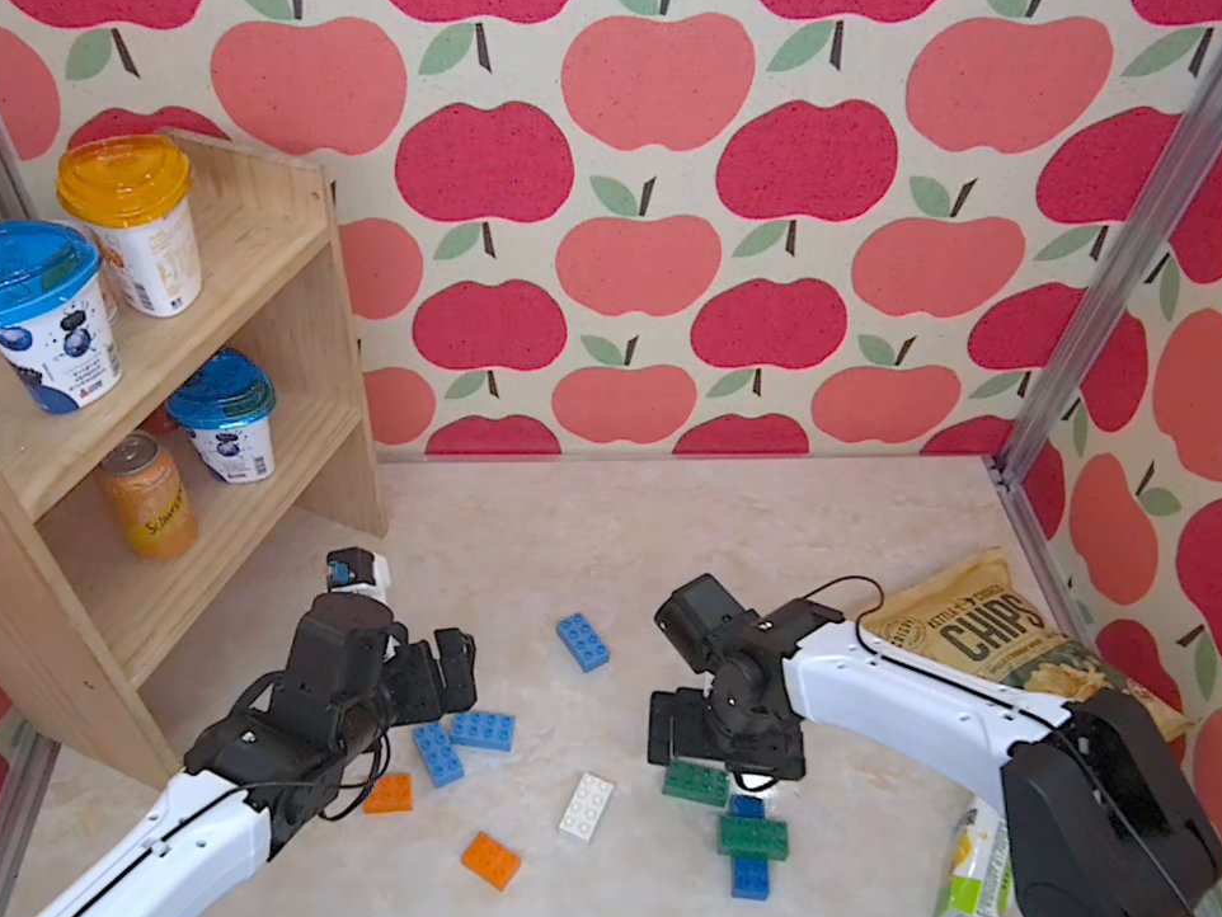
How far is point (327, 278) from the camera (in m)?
0.868
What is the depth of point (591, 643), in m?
1.035
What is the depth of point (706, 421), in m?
1.240
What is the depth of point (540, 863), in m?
0.898
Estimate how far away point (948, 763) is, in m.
0.553
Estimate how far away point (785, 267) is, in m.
1.068
